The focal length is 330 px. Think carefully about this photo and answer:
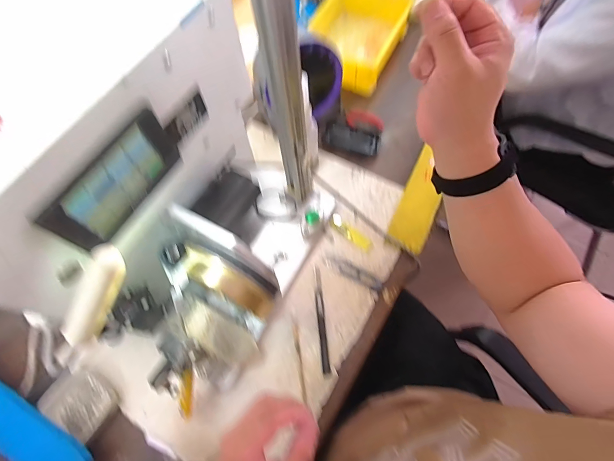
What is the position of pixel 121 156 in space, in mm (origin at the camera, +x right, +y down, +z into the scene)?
(-172, -69, 308)

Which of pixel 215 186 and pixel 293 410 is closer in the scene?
pixel 293 410

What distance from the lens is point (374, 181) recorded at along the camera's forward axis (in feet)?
2.048

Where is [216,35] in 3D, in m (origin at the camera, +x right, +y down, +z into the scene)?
(-0.096, -0.207, 0.353)

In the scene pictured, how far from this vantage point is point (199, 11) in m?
0.318

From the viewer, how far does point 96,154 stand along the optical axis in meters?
0.287

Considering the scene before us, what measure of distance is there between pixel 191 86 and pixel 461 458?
1.557ft

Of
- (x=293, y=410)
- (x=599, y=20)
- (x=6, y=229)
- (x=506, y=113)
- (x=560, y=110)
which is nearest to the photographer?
(x=6, y=229)

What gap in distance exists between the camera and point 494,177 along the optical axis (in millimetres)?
326

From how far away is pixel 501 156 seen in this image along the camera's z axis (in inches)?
12.51

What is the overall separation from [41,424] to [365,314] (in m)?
0.469

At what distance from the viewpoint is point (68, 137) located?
0.858 ft

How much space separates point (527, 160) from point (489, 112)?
72.3 cm

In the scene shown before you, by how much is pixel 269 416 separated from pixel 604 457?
10.11 inches

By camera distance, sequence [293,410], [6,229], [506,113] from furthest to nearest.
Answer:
[506,113] > [293,410] > [6,229]

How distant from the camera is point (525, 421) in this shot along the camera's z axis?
0.316 m

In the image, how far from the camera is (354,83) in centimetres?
70.7

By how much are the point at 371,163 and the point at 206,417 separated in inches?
20.19

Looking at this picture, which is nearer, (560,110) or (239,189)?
(239,189)

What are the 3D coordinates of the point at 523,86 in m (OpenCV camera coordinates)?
(0.406, -0.270, 0.626)

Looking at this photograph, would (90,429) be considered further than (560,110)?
No

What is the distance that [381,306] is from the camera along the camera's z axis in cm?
52.9

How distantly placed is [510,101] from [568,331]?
675 mm
